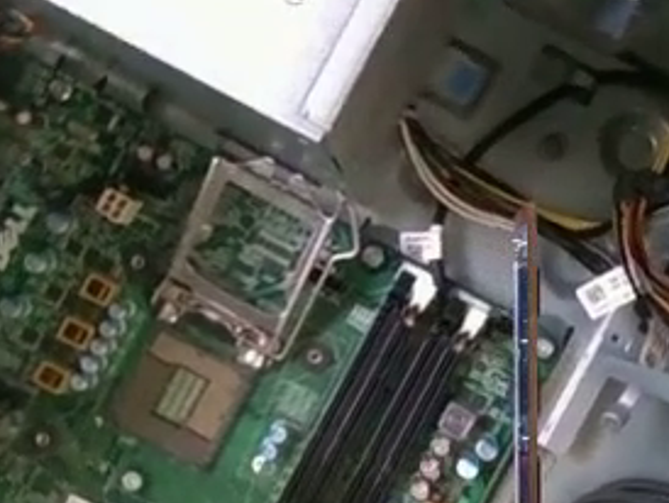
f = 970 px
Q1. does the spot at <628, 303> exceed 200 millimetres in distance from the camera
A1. yes

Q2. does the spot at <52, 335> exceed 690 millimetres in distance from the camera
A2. no

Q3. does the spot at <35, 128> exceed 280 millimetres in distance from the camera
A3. yes

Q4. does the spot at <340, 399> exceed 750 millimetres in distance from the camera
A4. no

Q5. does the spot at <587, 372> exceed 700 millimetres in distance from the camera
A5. no

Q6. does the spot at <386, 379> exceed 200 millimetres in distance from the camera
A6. yes

